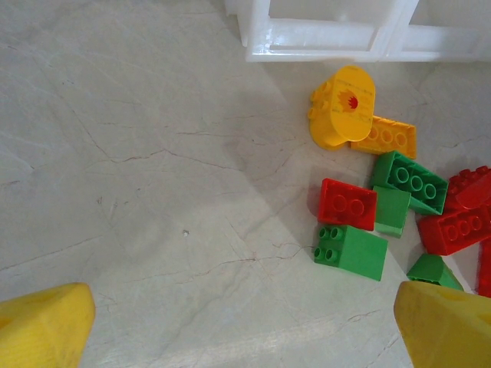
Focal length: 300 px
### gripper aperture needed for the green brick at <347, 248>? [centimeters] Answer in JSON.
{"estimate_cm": 3.1}

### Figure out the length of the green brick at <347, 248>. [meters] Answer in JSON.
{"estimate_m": 0.048}

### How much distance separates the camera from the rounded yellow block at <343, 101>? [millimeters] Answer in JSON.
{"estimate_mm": 231}

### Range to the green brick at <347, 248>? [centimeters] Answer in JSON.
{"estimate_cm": 21.4}

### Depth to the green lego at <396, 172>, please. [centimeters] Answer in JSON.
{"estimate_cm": 24.9}

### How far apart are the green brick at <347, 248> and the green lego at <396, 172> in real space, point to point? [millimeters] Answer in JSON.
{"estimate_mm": 85}

